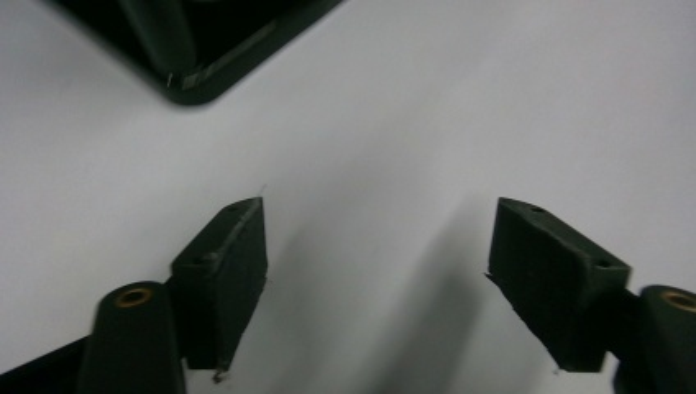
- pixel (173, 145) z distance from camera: 130 millimeters
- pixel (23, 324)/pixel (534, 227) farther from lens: Pixel (23, 324)
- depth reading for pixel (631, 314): 61 millimeters
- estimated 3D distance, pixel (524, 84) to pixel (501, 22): 39 millimeters
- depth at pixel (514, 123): 143 millimeters
